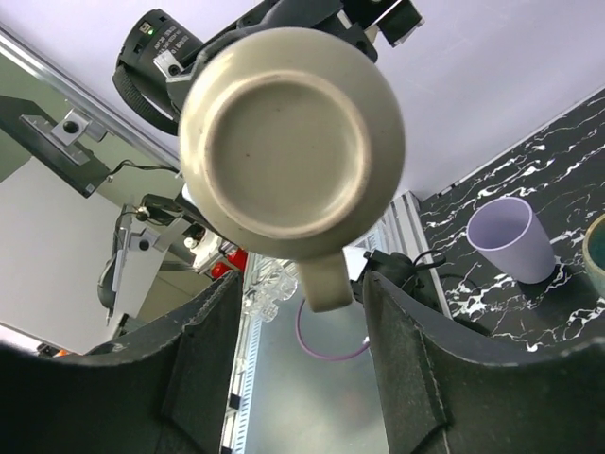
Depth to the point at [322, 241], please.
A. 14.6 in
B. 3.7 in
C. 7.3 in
B.
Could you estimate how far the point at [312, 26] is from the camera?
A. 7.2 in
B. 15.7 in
A.
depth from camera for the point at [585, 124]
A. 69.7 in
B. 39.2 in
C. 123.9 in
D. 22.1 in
D.
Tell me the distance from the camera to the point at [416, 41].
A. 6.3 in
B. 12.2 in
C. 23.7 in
C.
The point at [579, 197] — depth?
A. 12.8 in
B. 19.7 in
B.
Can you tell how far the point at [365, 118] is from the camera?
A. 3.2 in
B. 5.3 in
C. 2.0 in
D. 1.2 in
A.
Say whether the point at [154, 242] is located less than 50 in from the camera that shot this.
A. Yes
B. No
A.
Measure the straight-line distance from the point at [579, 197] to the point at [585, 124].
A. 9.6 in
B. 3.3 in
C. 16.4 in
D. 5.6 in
D.
